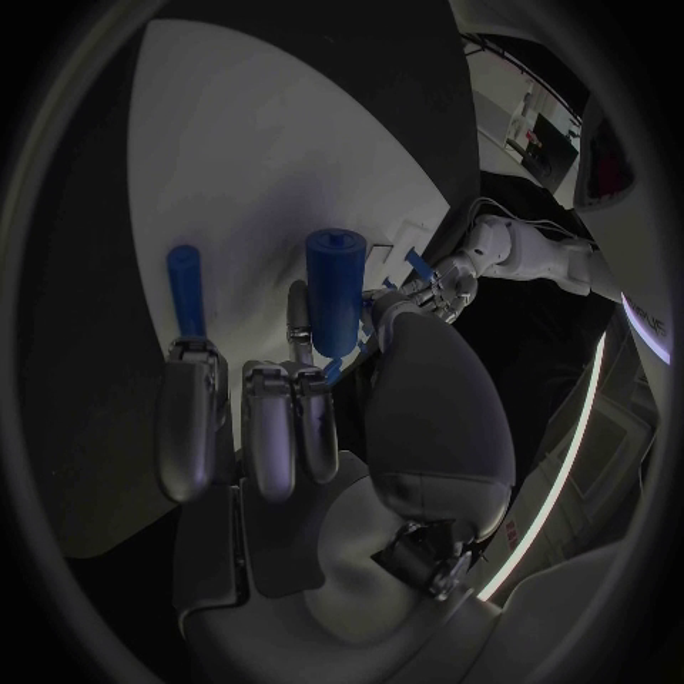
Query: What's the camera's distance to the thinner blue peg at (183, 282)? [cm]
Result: 6.4 cm
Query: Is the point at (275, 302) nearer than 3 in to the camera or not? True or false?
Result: false
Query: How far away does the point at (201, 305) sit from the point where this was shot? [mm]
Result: 80 mm
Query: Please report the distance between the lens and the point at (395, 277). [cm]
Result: 29.5 cm
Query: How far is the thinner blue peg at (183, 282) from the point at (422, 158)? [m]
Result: 0.199 m
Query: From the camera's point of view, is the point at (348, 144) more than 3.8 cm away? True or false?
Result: true
